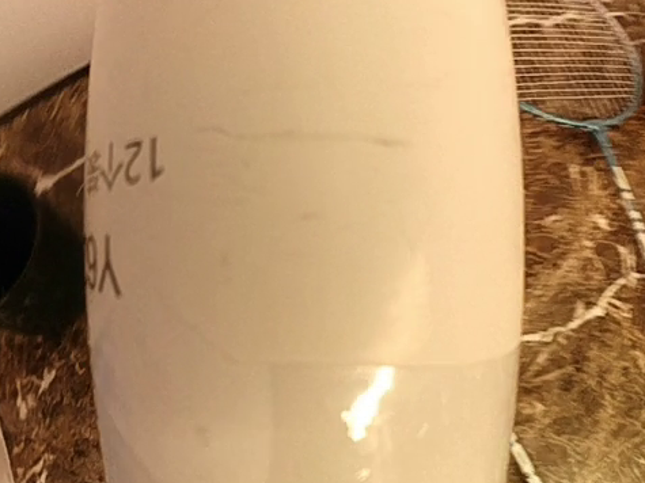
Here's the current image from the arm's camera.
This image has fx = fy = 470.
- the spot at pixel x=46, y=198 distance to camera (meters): 0.31
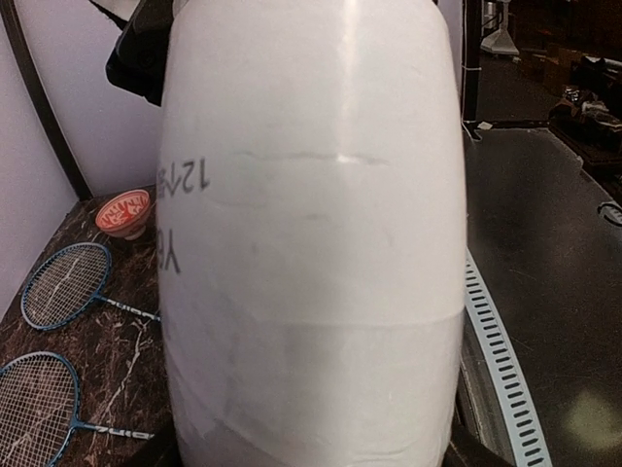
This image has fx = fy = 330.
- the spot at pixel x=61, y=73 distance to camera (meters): 0.60
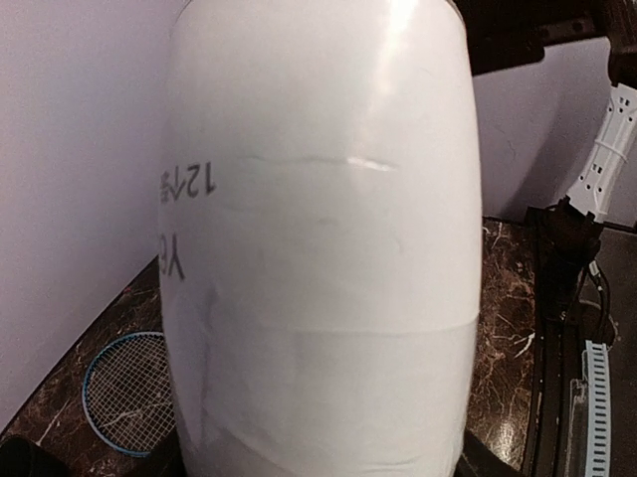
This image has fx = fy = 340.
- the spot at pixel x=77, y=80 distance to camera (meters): 0.45
